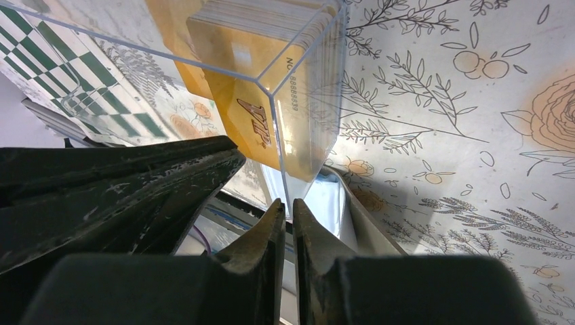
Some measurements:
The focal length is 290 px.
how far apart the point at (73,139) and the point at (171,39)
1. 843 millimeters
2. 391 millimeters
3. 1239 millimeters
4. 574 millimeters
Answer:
4. 574 millimeters
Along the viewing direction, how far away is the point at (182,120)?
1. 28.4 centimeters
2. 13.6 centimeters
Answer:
1. 28.4 centimeters
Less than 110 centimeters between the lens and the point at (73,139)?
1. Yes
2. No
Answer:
1. Yes
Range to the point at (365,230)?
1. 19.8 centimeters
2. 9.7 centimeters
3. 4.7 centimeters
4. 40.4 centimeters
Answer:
1. 19.8 centimeters
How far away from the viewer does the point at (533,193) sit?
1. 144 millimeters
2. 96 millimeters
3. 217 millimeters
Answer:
1. 144 millimeters
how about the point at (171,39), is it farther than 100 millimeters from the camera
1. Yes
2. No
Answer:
1. Yes
